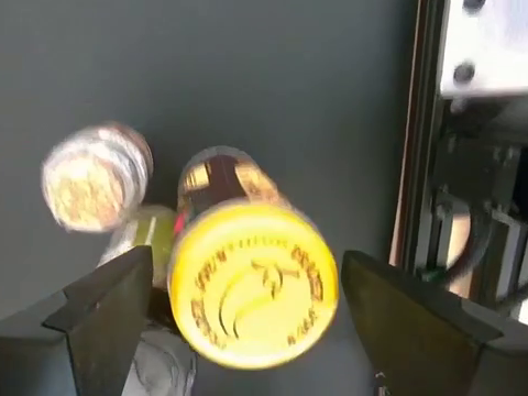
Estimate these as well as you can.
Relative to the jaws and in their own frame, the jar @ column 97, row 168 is 0.057 meters left, 0.018 meters up and 0.038 meters forward.
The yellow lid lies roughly 0.014 meters from the fingertips.
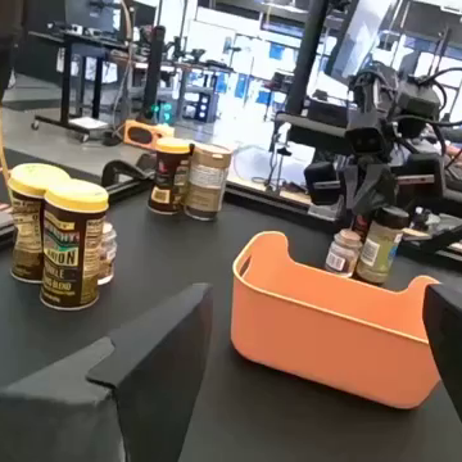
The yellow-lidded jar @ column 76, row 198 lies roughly 0.296 meters from the fingertips.
